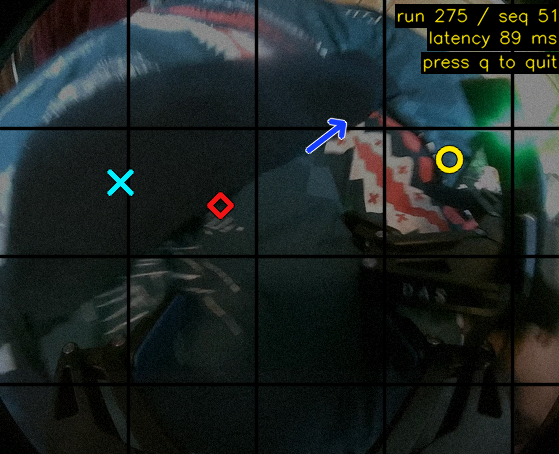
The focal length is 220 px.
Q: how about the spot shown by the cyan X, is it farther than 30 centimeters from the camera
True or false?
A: False.
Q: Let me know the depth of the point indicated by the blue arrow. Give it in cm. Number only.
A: 19.6
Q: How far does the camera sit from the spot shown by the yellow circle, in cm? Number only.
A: 17.8
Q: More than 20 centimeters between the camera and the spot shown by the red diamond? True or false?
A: False.
